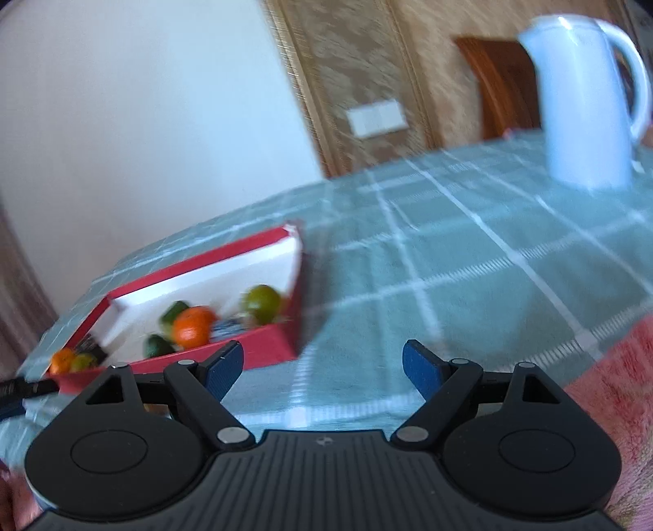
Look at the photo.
**Which one is farther, camera-wise: the red box at pixel (269, 347) or point (361, 197)?**
point (361, 197)

**Based on this photo, what's the distance between point (169, 329) and the red box at pixel (269, 347)? A rough figure will do.**
about 12 centimeters

**Quick one: point (314, 246) or point (221, 57), which is farther out from the camera?**
point (221, 57)

**the depth at point (430, 378)? A rough figure will do.**
about 10 centimeters

